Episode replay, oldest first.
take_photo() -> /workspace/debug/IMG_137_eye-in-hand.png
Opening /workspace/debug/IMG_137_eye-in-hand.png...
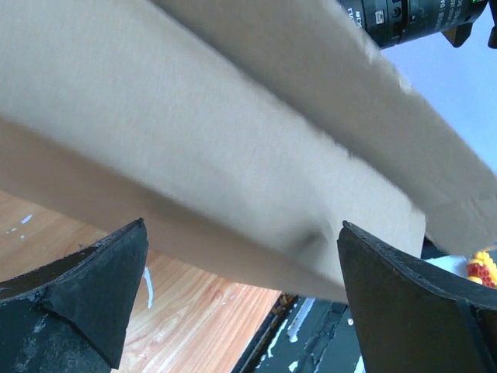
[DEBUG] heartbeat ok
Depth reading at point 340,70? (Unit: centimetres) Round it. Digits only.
13

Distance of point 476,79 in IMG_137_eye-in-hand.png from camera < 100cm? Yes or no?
yes

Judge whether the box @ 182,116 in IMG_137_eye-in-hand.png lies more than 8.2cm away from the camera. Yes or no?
yes

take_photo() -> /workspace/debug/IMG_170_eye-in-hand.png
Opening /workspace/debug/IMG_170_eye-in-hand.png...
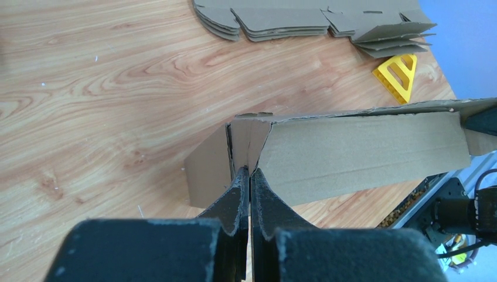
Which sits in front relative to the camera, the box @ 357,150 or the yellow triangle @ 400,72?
box

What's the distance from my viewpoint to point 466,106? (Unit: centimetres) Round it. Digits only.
25

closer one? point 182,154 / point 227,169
point 227,169

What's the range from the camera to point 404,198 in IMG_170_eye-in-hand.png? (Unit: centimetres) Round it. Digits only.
48

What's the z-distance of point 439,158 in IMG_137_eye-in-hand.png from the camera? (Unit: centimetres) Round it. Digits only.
16

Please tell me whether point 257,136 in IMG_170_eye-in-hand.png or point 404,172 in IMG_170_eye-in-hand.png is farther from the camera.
point 404,172 in IMG_170_eye-in-hand.png

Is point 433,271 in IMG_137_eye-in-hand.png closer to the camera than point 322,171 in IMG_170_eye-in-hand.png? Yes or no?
yes

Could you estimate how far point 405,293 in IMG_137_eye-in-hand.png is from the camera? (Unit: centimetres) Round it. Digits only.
9

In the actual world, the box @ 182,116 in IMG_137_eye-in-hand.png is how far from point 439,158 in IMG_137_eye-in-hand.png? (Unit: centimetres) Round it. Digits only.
12

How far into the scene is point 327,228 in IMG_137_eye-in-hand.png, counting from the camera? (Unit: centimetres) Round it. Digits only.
16

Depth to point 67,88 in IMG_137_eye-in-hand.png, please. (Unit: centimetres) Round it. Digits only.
11

